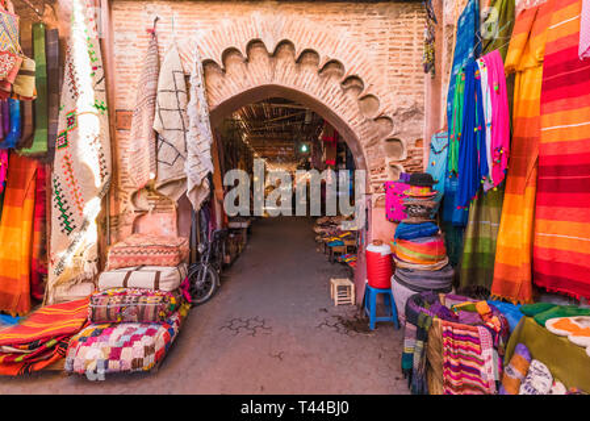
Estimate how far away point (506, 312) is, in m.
2.06
